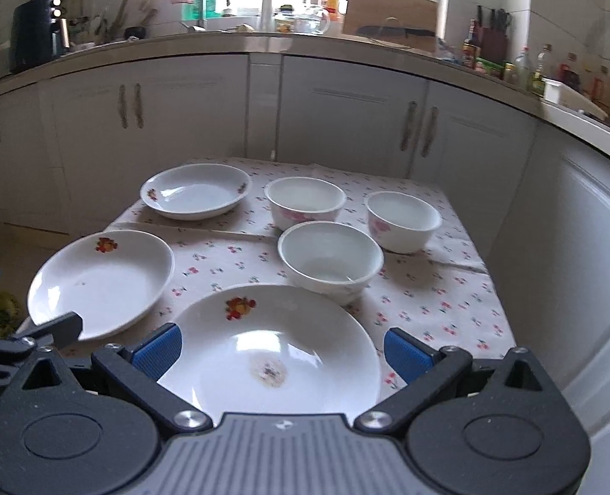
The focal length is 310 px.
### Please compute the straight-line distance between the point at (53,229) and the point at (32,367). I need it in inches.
58.8

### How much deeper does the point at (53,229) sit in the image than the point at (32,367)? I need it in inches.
41.0

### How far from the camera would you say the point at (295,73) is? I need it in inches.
28.7

